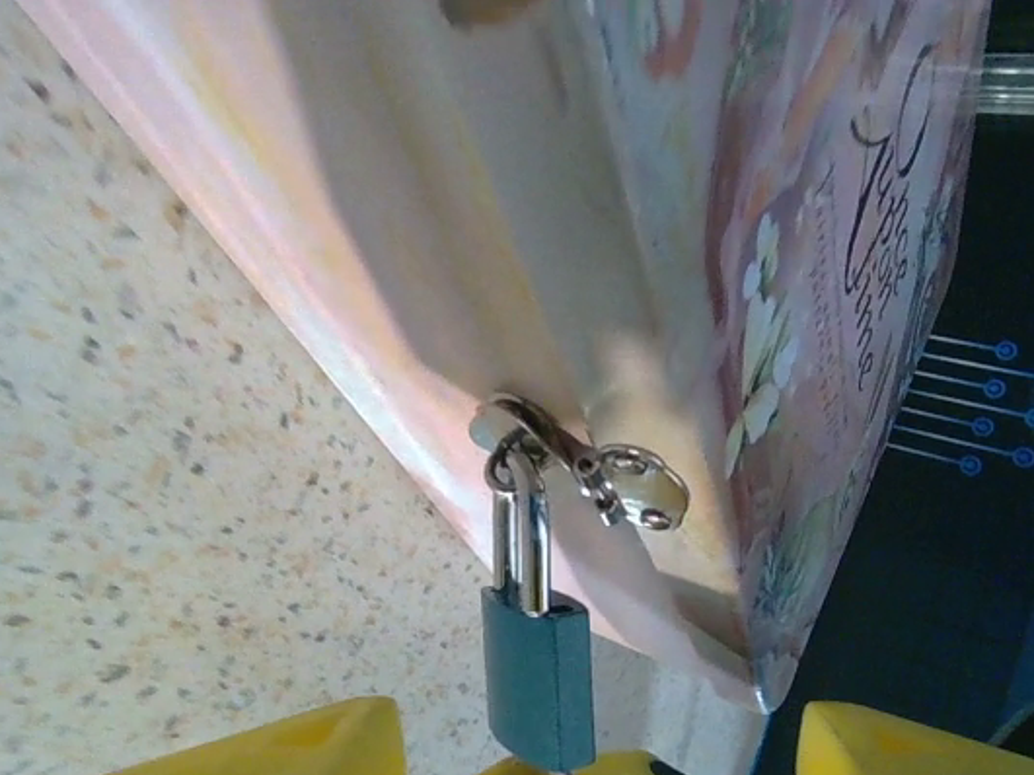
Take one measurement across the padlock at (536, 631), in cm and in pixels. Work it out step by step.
Physical size ~ 4.7 cm
Opposite edges: (526, 453), (544, 768)
Size in pixels = sqrt((544 - 526)**2 + (768 - 453)**2) = 316 px
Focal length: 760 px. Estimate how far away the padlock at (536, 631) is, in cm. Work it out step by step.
Distance = focal length * physical size / size in pixels = 760 * 4.7 / 316 = 11.3 cm
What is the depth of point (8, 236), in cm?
10.1
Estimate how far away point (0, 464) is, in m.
0.107
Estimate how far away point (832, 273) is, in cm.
13.5
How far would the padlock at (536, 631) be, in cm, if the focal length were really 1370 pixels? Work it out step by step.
Distance = focal length * physical size / size in pixels = 1370 * 4.7 / 316 = 20.4 cm
